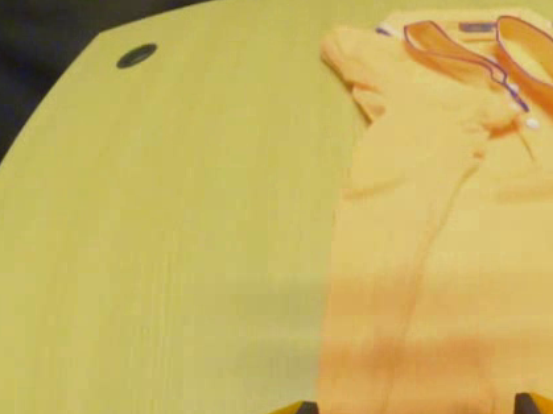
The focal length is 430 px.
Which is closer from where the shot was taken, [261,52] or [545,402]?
[545,402]

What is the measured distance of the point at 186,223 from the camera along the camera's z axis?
29.1 centimetres

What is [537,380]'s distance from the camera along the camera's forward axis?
0.513 ft

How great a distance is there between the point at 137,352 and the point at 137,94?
32.2 centimetres

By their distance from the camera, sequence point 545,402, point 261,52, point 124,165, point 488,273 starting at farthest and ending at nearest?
point 261,52
point 124,165
point 488,273
point 545,402

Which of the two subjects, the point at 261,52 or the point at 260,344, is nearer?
the point at 260,344

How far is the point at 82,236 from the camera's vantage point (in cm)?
32.0

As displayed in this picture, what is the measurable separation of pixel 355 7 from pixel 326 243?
1.247ft

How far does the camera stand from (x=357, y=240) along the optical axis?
0.237m

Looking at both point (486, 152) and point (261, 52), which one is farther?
point (261, 52)

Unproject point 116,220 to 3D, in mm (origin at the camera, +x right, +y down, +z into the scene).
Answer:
(-128, 10, 317)

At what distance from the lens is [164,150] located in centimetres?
35.6

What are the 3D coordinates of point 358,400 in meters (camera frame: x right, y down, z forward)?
(0.033, 0.105, 0.180)

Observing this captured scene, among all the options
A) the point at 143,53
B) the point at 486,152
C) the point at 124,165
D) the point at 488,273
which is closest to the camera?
the point at 488,273

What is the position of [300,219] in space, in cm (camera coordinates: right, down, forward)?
(1.5, 0.9, 26.3)

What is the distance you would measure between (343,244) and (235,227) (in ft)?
0.247

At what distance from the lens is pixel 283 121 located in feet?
1.099

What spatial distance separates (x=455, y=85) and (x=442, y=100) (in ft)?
0.099

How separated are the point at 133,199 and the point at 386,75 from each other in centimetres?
23.5

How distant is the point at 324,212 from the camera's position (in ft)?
0.855

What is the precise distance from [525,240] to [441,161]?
0.265 ft

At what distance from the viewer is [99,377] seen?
9.13 inches

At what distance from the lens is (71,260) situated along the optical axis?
307 mm
